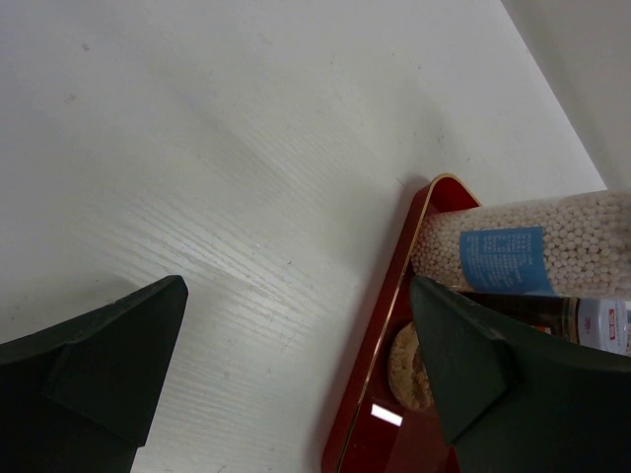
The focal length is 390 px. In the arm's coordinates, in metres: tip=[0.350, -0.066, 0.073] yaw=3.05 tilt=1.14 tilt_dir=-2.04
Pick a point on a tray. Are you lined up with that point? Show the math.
Tray: at (365, 443)
Spot straight below the gripper: (224, 286)
Offset right in the picture ≈ 0.101 m
Offset up in the picture ≈ -0.101 m
Picture right, in the arm's axes = (cos(yaw), sin(yaw)) = (cos(3.05), sin(3.05)) = (-0.996, 0.091)
Picture up, in the arm's axes = (-sin(yaw), cos(yaw)) = (-0.091, -0.996)
Move = offset right · picture right + offset up · picture up = 0.101 · (-0.996, 0.091) + (-0.101) · (-0.091, -0.996) = (-0.091, 0.110) m
Goal = tip + move = (0.350, -0.066) + (-0.091, 0.110) = (0.259, 0.044) m
Distance to move = √((-0.091)² + 0.110²) = 0.143 m
Lined up (within 0.02 m)? 0.143 ≥ 0.02, so no
